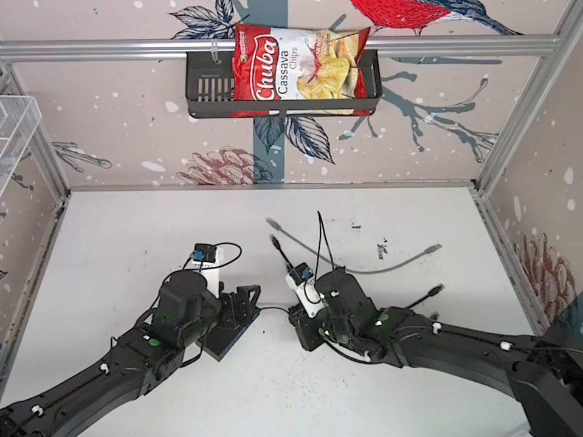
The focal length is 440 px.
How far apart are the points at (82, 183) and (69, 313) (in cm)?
43.6
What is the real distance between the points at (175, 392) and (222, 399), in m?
0.09
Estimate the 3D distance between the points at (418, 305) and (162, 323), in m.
0.62
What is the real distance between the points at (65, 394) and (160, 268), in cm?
58.2
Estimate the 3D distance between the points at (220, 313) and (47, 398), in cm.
31.7
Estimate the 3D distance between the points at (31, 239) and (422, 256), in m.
1.00
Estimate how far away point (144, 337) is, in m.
0.64
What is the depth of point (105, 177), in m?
1.26
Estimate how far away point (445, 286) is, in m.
1.03
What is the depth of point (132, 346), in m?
0.61
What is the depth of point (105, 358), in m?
0.57
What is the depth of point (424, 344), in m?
0.58
